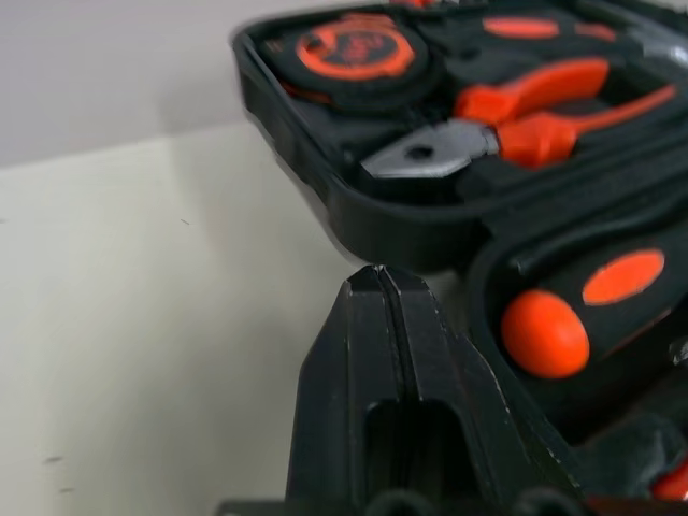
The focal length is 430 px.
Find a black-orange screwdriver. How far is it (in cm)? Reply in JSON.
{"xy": [607, 296], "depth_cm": 10.3}
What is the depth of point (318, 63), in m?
0.161
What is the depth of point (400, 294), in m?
0.077
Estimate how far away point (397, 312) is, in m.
0.071
